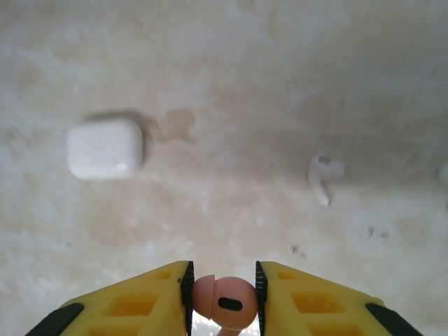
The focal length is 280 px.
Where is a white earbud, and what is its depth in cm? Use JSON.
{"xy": [323, 177], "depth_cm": 18.4}
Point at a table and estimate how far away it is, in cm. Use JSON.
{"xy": [245, 84], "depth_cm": 20.2}
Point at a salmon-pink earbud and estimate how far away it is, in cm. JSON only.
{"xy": [224, 303], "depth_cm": 8.6}
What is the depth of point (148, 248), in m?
0.209
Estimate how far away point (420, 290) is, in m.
0.174
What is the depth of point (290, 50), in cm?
19.7
